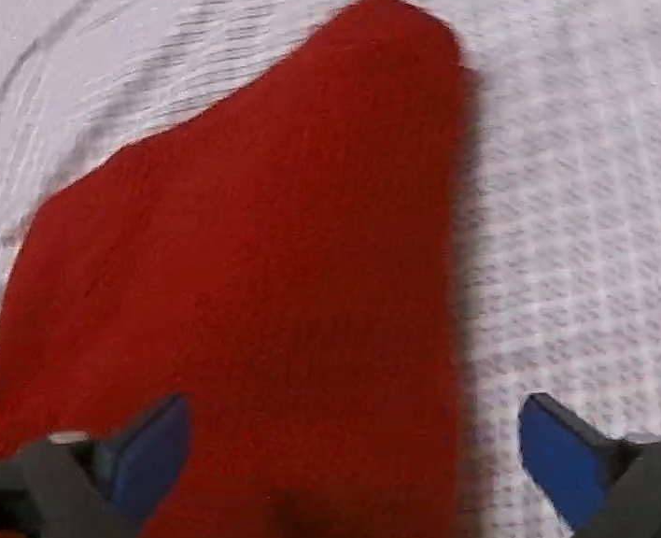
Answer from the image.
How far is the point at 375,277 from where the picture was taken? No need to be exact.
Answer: 24 centimetres.
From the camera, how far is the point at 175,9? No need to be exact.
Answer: 43 centimetres.
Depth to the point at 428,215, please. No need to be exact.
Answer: 25 centimetres.
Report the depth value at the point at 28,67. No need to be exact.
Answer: 51 centimetres.
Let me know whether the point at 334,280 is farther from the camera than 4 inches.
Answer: Yes.
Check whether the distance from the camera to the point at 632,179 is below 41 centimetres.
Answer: Yes.
